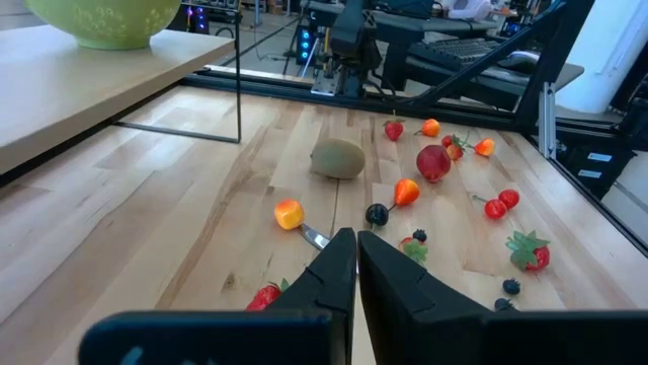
Prompt: Could you estimate how far the spot at pixel (x=141, y=64) is from the camera? I need it in centimeters.
Response: Approximately 28.5 cm.

Prompt: what depth is the spot at pixel (x=541, y=114) at
I need it in centimeters.
Response: Approximately 64.0 cm.

Prompt: Taking 100 cm as the threshold, is the spot at pixel (x=413, y=92) beyond it from the camera? Return a boolean.
Response: False

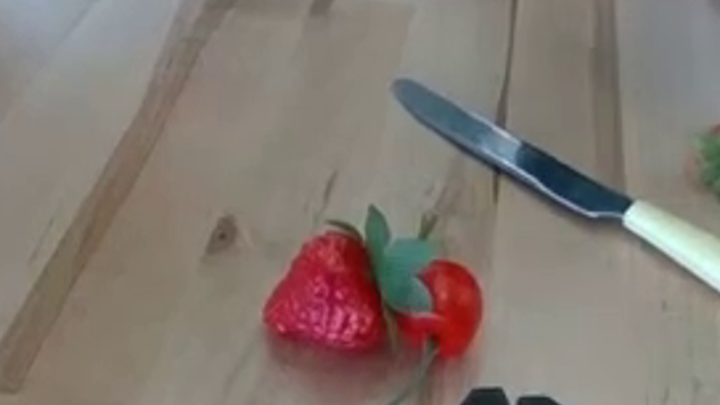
Prompt: Could you estimate how far the spot at pixel (x=112, y=99) is from the camera? I need it in centimeters.
Response: Approximately 32.5 cm.

Prompt: what depth is the spot at pixel (x=183, y=377) at
I need it in centimeters.
Response: Approximately 23.1 cm.

Prompt: Taking 11 cm as the threshold, is the spot at pixel (x=112, y=337) beyond it from the camera? Return a boolean.
Response: True

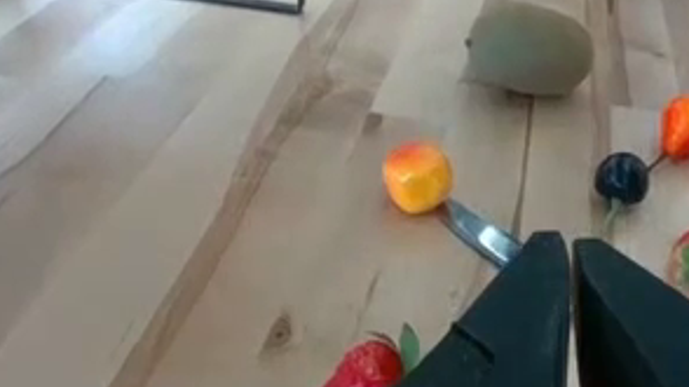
Prompt: Could you estimate how far the spot at pixel (x=596, y=116) is from the camera? I need it in centimeters.
Response: Approximately 40.9 cm.

Prompt: what depth is the spot at pixel (x=521, y=163) at
I need it in centimeters.
Response: Approximately 37.5 cm.

Prompt: Taking 100 cm as the threshold, is the spot at pixel (x=479, y=5) beyond it from the camera? Return a boolean.
Response: False

